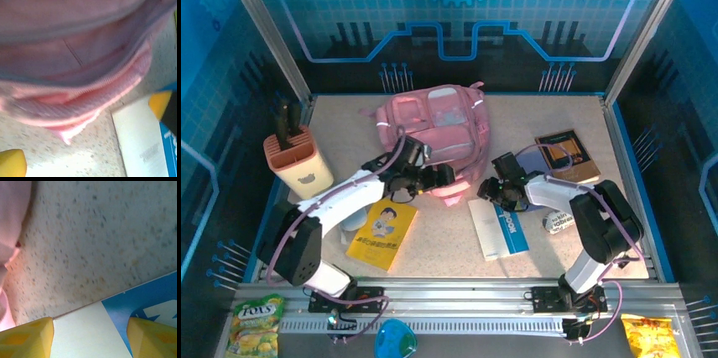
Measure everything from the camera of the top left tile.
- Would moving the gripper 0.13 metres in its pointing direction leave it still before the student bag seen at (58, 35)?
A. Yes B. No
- B.
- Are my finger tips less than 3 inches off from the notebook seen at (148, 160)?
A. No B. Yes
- A.
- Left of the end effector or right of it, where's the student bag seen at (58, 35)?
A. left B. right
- A.
